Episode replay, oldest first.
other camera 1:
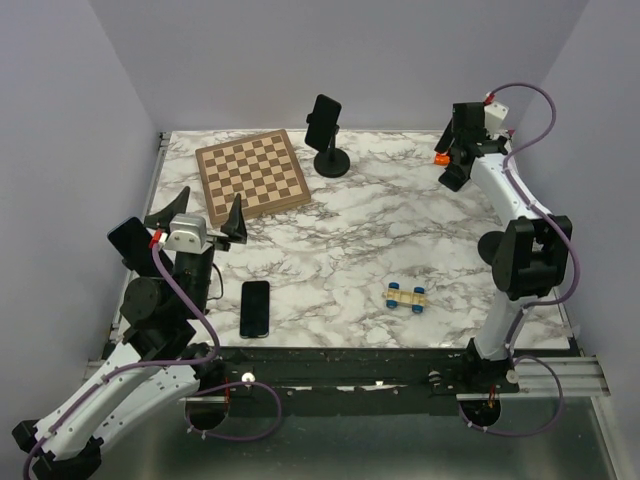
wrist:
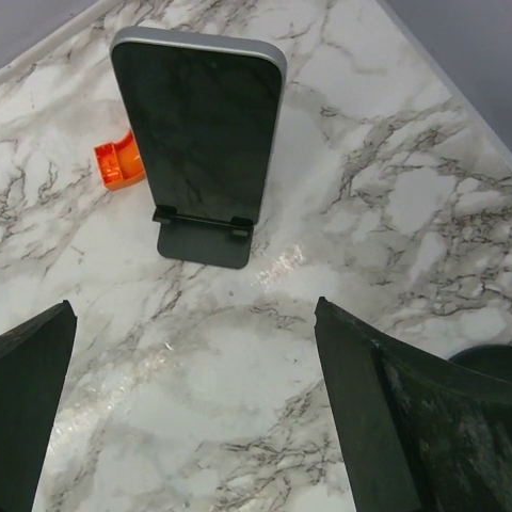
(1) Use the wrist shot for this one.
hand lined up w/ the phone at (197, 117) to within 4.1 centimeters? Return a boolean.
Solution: True
